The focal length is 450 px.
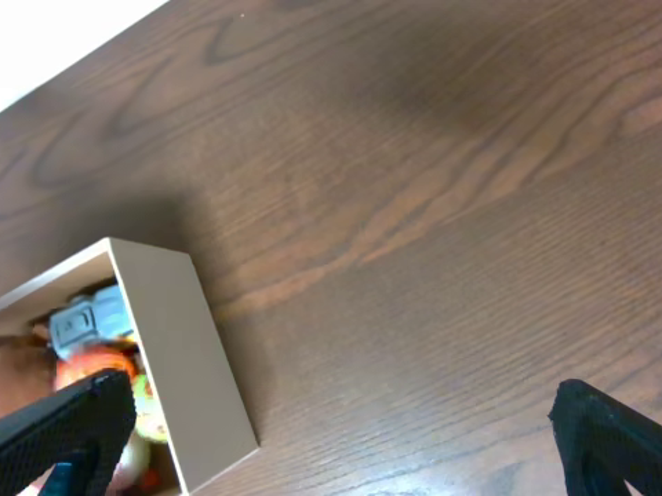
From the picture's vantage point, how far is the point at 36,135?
50.1cm

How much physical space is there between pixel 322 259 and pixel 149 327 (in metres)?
0.145

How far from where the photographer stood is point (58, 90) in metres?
0.502

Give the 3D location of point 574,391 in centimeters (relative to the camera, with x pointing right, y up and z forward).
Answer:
(4.8, -2.9, 8.7)

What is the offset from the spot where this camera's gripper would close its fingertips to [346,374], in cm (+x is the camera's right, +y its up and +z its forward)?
(1.1, -6.8, 27.0)

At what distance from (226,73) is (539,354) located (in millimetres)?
377

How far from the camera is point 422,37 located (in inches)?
15.27

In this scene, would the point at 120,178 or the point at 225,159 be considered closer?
the point at 225,159

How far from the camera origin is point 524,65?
35.9cm

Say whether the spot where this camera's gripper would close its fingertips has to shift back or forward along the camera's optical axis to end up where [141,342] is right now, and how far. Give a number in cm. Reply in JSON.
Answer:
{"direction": "forward", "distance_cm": 20.9}

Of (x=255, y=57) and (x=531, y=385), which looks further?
(x=255, y=57)

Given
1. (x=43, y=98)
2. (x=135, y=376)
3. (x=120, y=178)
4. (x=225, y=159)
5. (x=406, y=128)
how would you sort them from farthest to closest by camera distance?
(x=43, y=98) → (x=120, y=178) → (x=225, y=159) → (x=406, y=128) → (x=135, y=376)

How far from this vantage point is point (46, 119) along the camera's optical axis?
50.0cm

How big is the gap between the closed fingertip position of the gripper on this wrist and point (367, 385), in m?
0.275

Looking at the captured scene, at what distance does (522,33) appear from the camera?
36.3 cm

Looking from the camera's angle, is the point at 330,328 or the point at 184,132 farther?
the point at 184,132

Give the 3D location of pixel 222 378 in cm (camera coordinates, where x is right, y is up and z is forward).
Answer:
(-9.1, -10.9, 37.7)

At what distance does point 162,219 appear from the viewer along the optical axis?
43.7cm

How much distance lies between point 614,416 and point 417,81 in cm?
35.4

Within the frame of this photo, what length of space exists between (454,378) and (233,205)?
243 millimetres

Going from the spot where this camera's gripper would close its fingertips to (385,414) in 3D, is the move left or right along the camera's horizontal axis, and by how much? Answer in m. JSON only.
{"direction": "right", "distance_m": 0.041}

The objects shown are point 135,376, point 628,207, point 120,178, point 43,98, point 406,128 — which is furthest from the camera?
point 43,98

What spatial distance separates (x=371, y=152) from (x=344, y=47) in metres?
0.107

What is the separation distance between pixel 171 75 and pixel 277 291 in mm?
255

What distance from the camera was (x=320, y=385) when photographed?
0.369 meters

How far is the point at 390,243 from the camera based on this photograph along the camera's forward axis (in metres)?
0.369

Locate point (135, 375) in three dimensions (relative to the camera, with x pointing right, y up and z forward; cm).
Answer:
(-15.4, -10.1, 35.5)
